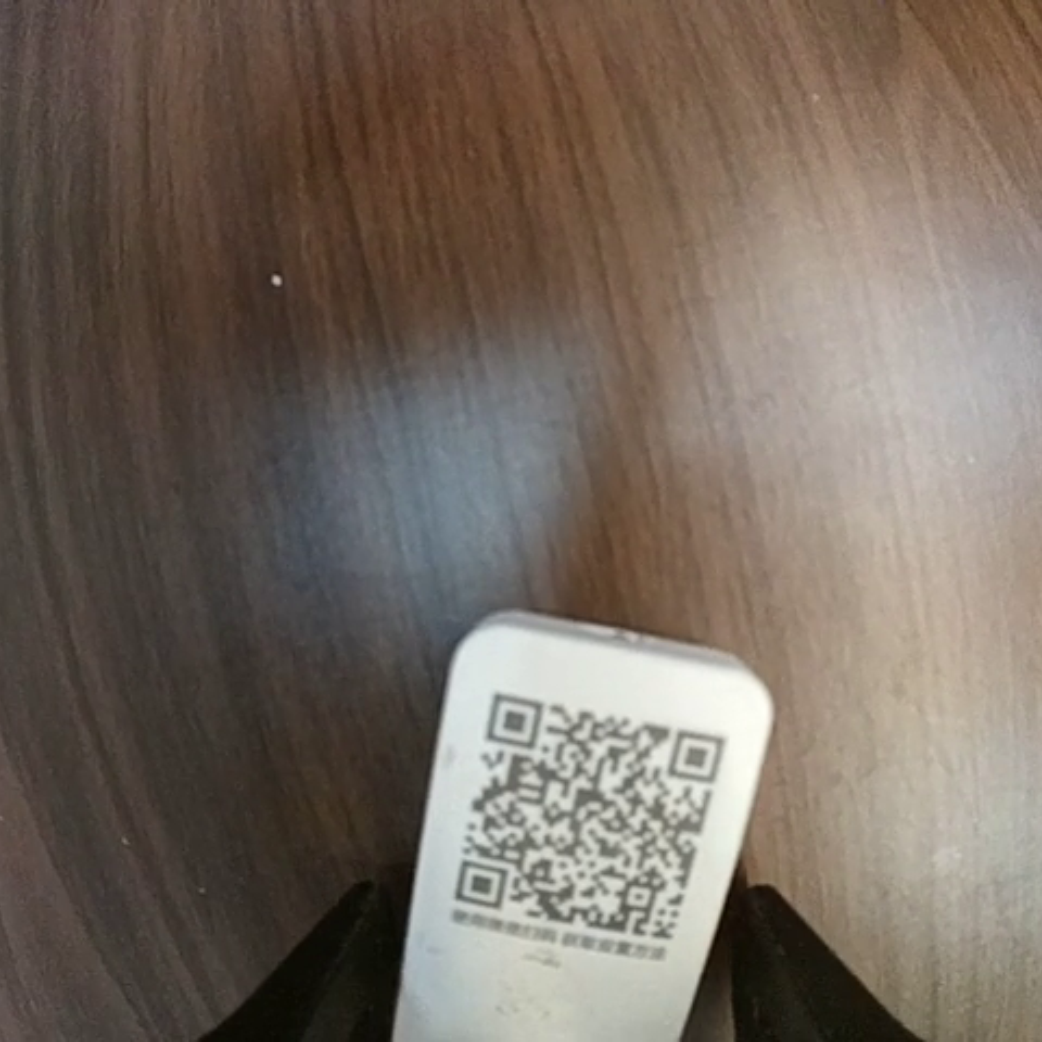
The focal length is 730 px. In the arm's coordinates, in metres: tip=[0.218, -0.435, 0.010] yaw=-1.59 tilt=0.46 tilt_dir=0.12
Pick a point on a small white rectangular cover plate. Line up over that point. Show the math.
Small white rectangular cover plate: at (598, 750)
Spot straight below the gripper: (564, 922)
Gap right in the picture ≈ 0.004 m
Gap up in the picture ≈ 0.030 m
Picture right, in the arm's axes = (cos(yaw), sin(yaw)) = (cos(-1.59), sin(-1.59)) = (-0.019, -1.000)
Picture up, in the arm's axes = (-sin(yaw), cos(yaw)) = (1.000, -0.019)
Move = gap right · picture right + gap up · picture up = 0.004 · (-0.019, -1.000) + 0.030 · (1.000, -0.019) = (0.030, -0.005) m
New position = tip + move = (0.218, -0.435) + (0.030, -0.005) = (0.248, -0.440) m
Length of the move = √(0.030² + (-0.005)²) = 0.030 m
Lined up to begin with (within 0.02 m)? 0.030 ≥ 0.02, so no
